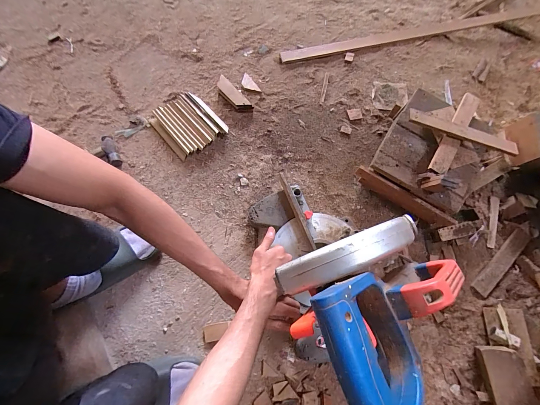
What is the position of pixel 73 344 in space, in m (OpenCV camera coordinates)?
(-0.410, 0.296, 0.518)

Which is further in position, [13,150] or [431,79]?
[431,79]

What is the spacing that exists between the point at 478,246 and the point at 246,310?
0.594 meters

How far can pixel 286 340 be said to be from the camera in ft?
1.786

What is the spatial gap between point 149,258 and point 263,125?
1.504ft

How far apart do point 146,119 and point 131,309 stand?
1.659 feet

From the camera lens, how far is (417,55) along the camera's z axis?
783mm

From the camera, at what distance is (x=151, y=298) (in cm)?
56.9

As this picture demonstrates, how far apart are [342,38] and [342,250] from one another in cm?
79.3

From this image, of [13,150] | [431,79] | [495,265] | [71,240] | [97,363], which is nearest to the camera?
[13,150]

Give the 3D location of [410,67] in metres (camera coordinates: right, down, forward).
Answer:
(0.436, -0.420, 0.770)

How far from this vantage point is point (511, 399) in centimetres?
48.3

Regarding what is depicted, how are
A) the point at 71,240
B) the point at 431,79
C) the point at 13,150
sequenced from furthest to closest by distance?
the point at 431,79 → the point at 71,240 → the point at 13,150

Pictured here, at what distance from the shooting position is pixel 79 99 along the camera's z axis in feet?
2.448

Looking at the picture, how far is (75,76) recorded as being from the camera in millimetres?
774

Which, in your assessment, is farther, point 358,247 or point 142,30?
point 142,30

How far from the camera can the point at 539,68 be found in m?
0.806

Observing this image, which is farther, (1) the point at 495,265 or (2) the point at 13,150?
(1) the point at 495,265

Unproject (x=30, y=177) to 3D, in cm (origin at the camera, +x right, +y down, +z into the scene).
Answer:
(-23.8, -2.5, 24.7)

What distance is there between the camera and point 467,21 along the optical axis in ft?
2.797

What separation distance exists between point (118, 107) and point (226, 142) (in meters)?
0.352

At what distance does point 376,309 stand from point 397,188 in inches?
14.56

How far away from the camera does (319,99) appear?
0.733 m
